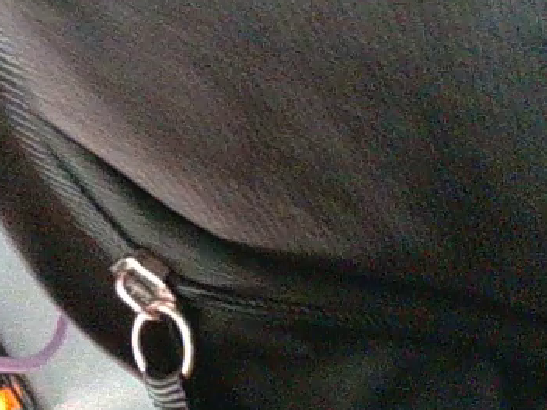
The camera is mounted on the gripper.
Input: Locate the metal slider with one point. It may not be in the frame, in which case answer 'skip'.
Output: (142, 288)
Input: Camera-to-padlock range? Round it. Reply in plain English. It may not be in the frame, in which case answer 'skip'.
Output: skip
